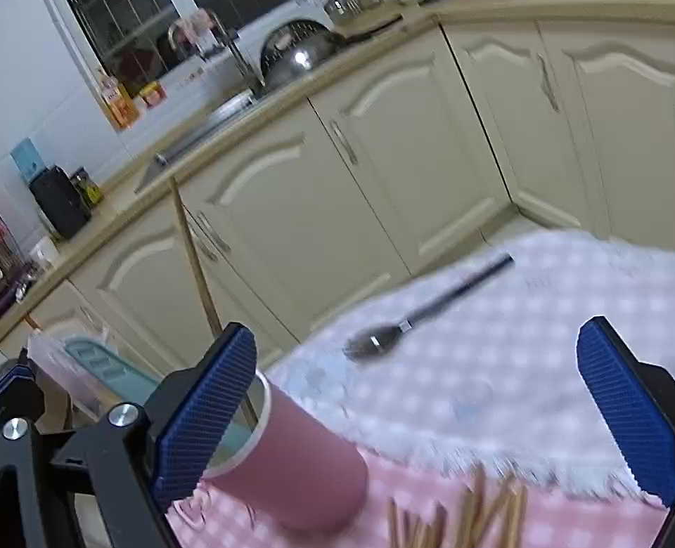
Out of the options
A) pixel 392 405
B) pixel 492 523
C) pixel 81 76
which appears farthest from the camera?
pixel 81 76

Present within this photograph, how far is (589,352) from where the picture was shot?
10.1cm

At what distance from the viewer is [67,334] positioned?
3.648 ft

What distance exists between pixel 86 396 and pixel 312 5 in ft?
5.22

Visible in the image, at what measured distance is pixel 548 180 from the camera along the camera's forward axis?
109.6cm

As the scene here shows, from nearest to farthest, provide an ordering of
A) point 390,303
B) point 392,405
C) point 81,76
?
point 392,405 < point 390,303 < point 81,76

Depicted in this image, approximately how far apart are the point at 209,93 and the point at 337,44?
62.3 cm

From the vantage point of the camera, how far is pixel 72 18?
1248mm

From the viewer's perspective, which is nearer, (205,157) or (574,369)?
(574,369)

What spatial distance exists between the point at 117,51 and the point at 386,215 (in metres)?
1.24

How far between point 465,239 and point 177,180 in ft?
3.09

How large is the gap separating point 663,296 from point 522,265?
0.424 ft

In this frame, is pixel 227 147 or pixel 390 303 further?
pixel 227 147

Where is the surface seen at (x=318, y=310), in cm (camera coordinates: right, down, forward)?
(-6.1, 11.7, 138.3)

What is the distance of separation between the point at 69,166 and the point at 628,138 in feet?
5.94

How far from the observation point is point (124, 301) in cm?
117.5

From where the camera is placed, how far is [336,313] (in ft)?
4.62

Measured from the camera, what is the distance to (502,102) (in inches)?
41.26

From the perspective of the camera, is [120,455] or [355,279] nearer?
[120,455]

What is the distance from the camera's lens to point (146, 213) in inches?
42.75

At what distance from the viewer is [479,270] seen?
0.38m

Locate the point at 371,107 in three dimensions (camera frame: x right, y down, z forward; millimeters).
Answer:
(85, -451, 1121)

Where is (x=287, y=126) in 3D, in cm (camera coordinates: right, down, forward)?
(-13.9, -37.8, 108.8)
